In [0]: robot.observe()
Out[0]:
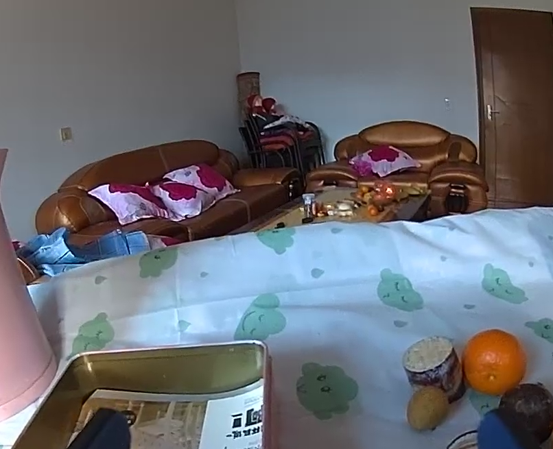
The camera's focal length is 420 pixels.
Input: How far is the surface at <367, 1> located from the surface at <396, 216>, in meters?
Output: distance from the surface at <367, 1> to the surface at <396, 216> is roughly 3.09 meters
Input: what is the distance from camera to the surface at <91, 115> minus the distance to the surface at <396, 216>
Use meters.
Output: Relative to the camera, the surface at <91, 115> is deeper than the surface at <396, 216> by 0.87 meters.
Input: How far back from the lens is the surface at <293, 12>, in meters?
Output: The distance from the camera to the surface at <293, 12> is 4.29 meters.
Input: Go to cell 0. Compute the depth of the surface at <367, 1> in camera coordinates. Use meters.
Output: The depth of the surface at <367, 1> is 3.95 meters.
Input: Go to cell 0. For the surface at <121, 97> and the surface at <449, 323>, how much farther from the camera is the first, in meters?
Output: From the camera, the surface at <121, 97> is more distant than the surface at <449, 323> by 2.77 meters.
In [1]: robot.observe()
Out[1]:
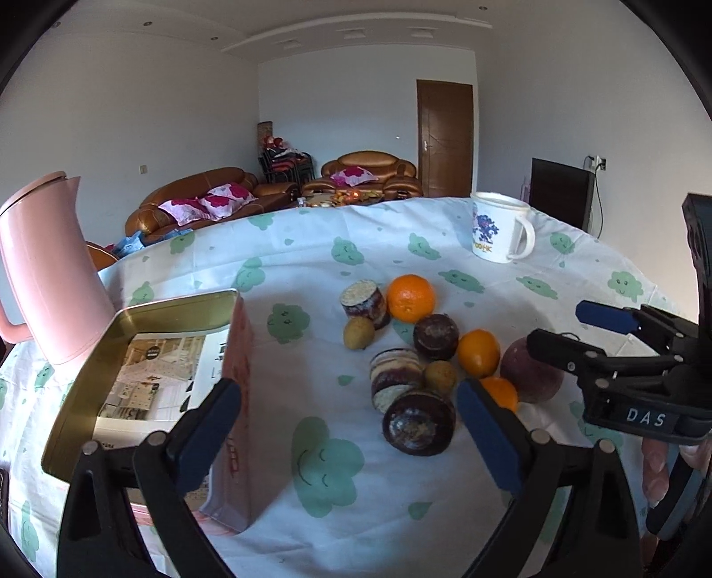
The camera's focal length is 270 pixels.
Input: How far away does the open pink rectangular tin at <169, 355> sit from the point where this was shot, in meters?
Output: Looking through the camera, the open pink rectangular tin at <169, 355> is about 0.22 meters away.
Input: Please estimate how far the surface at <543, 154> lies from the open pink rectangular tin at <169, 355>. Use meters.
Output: From the surface at <543, 154> to the open pink rectangular tin at <169, 355> it is 2.76 meters.
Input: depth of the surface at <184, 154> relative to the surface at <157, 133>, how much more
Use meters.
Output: The range offset of the surface at <184, 154> beyond the surface at <157, 133> is 0.47 meters.
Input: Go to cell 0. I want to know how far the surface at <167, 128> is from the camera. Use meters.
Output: The z-distance from the camera to the surface at <167, 128> is 3.62 meters.
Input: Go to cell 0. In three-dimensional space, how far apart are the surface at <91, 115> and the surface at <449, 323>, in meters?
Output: Going straight from the surface at <91, 115> to the surface at <449, 323> covers 3.09 meters.
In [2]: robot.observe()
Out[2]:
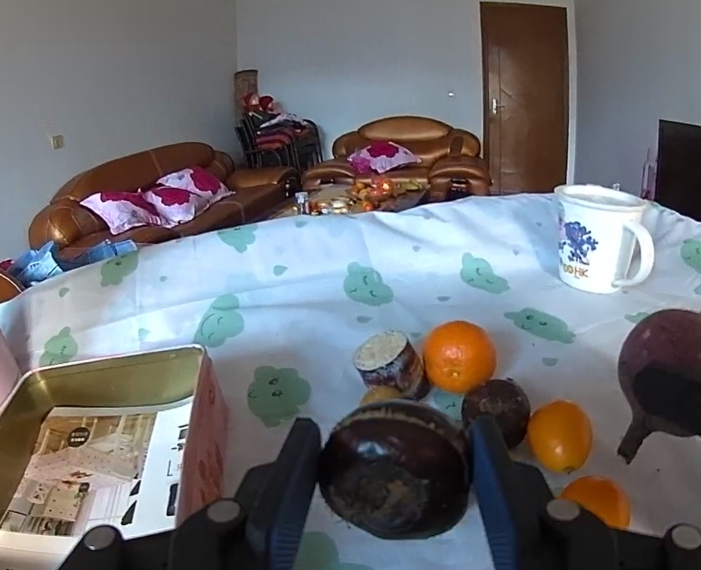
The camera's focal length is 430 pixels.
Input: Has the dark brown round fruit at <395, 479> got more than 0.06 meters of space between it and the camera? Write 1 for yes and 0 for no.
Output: 1
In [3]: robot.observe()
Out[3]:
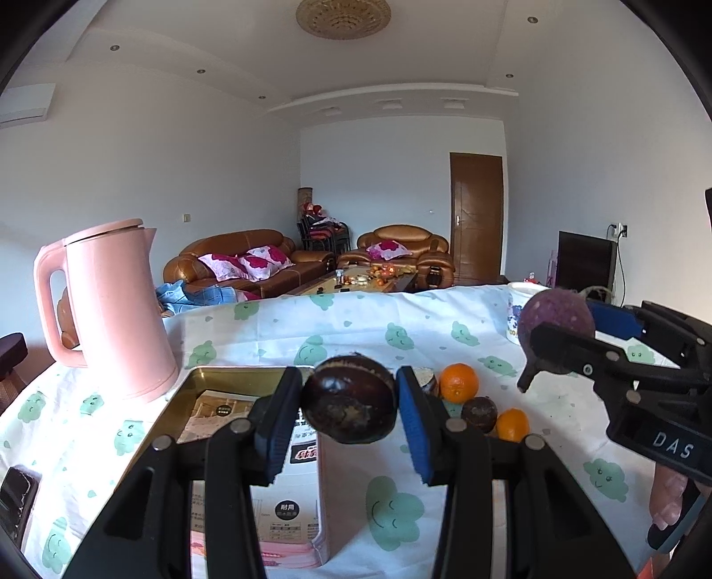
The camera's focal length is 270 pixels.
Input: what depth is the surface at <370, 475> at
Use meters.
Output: Measured from the camera, the surface at <370, 475> is 0.20 meters away.
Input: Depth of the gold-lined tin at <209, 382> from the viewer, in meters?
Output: Seen from the camera, the gold-lined tin at <209, 382> lies at a depth of 0.28 meters.
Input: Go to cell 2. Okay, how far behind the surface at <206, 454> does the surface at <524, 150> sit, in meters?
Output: The depth of the surface at <524, 150> exceeds that of the surface at <206, 454> by 3.72 meters.
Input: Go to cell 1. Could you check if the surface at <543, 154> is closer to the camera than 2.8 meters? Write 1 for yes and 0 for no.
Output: 1
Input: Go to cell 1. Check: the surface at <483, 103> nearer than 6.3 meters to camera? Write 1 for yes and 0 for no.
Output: 1
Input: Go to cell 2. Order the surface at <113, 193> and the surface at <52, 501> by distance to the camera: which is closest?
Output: The surface at <113, 193> and the surface at <52, 501> differ in depth, and the closer of them is the surface at <52, 501>.
